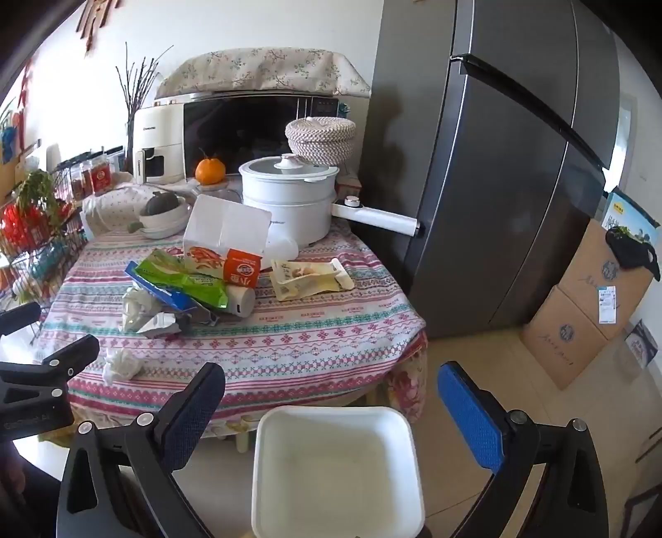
Query: Distance of the surface at (408, 472) from the lens (mm)?
Result: 293
Query: The surface at (265, 324) — depth (mm)?
Result: 407
Query: What's the z-distance of the surface at (272, 95) from the camera (mm)?
Result: 526
Query: What's the 3D distance the surface at (521, 382) to the surface at (265, 324) (mm)?
Result: 903
Query: For this image, determine the depth of the surface at (341, 446). (Unit: mm)
Result: 427
